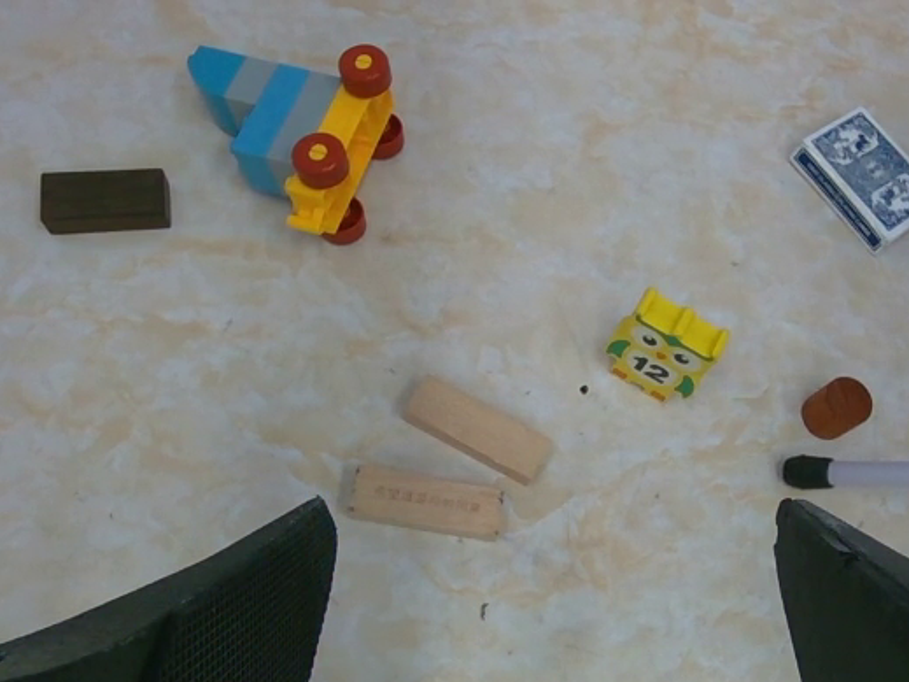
Q1. If a scanner read the photo column by column starting from the left, which would it reach first: the blue card deck or the owl toy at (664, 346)?
A1. the owl toy

Q2. If the image is turned a quarter turn clockwise, does the owl toy end up lower or higher than the brown cylinder at (839, 407)?
A2. higher

Q3. Suppose you trimmed away the left half of the picture. Would most of the blue card deck remain?
A3. yes

